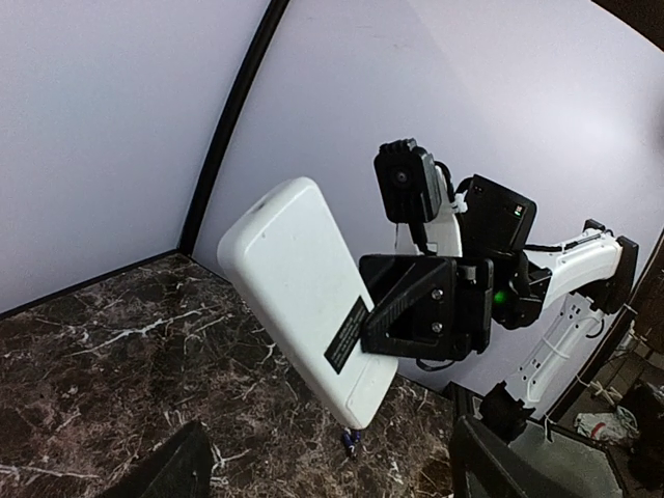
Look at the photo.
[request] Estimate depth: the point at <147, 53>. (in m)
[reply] approx. 0.467 m
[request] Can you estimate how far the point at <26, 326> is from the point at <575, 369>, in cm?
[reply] approx. 107.3 cm
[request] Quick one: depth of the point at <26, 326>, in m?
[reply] approx. 0.384 m
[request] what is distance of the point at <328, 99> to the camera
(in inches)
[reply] approx. 27.8 in
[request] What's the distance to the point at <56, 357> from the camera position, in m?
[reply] approx. 0.375 m
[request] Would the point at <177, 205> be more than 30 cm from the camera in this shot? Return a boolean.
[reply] true
